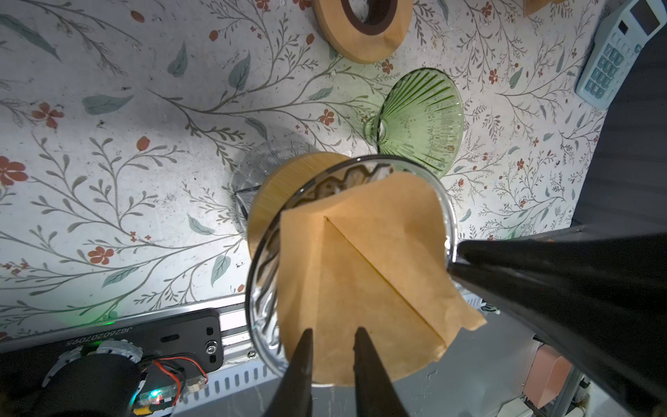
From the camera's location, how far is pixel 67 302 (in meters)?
0.198

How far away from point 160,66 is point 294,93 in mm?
107

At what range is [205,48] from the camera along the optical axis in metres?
0.191

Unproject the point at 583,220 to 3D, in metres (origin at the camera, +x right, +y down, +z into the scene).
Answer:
(0.626, 0.027, 0.583)

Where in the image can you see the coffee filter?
[360, 260]

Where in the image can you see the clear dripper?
(261, 288)

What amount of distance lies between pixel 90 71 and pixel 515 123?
511mm

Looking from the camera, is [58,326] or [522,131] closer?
[58,326]

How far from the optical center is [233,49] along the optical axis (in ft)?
0.653

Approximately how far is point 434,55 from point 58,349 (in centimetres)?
46.5

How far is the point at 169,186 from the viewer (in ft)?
0.676

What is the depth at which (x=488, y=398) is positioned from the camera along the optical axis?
0.621 meters

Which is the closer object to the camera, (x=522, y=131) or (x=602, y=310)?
(x=602, y=310)

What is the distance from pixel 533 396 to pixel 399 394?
566 millimetres

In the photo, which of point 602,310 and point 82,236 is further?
point 82,236

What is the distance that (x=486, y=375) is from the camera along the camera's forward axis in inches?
22.64

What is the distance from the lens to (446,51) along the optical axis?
0.939 feet

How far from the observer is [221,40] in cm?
19.4

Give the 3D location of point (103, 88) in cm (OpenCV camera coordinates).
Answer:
(-17.1, -8.4, 17.3)
